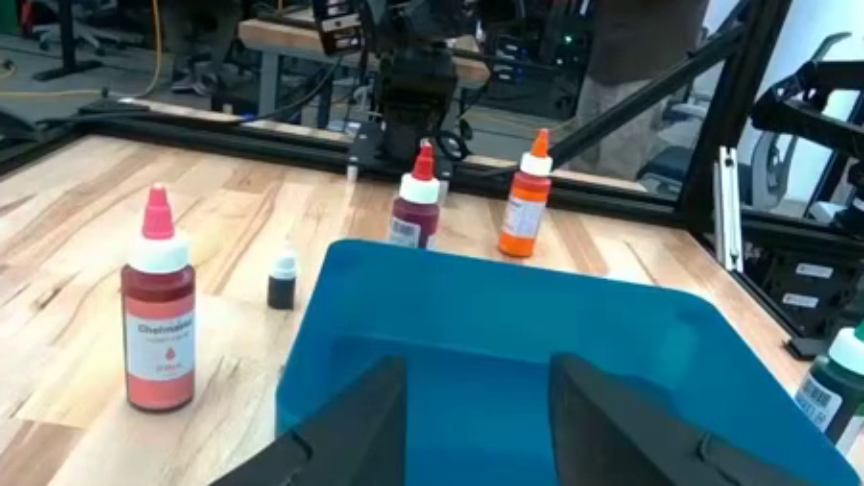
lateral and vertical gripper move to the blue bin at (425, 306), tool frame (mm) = 12 to the left, then 107 down
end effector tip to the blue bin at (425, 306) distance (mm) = 311
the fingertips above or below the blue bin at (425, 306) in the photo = below
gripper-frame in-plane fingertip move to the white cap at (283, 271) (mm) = 111 to the left, then 89 down
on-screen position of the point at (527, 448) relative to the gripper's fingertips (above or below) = below
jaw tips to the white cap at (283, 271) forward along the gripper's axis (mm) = 310
